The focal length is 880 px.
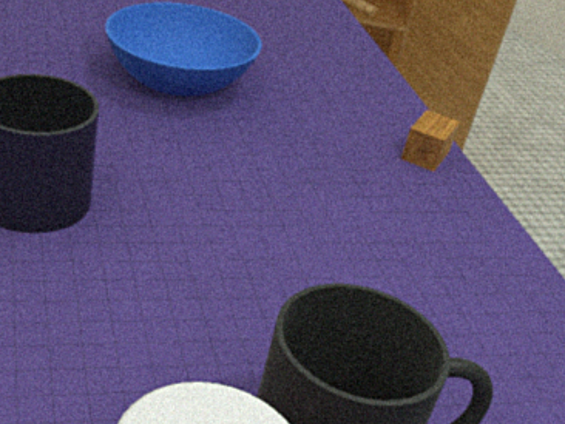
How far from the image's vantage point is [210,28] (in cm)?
87.0

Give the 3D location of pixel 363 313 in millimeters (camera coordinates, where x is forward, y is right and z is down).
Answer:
(477, 42, 54)

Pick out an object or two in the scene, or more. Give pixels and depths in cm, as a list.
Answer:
- mug [23,162]: 56.8 cm
- block [429,141]: 76.9 cm

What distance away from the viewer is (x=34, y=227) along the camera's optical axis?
0.60m

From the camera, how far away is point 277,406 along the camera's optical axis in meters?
0.43

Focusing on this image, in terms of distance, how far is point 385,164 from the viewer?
2.546 feet

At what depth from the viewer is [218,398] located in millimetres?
347

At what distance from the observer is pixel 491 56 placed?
6.660ft

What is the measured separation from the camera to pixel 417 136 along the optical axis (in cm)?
77.2

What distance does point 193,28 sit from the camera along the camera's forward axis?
34.31 inches
